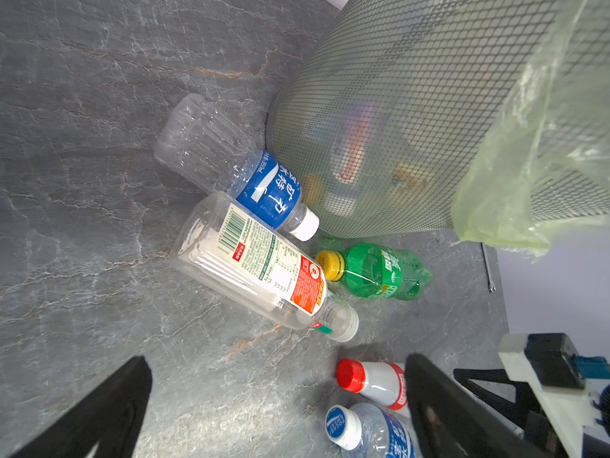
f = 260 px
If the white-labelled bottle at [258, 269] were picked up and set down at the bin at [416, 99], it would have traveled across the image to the right.
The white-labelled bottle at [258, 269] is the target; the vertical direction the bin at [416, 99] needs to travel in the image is down.
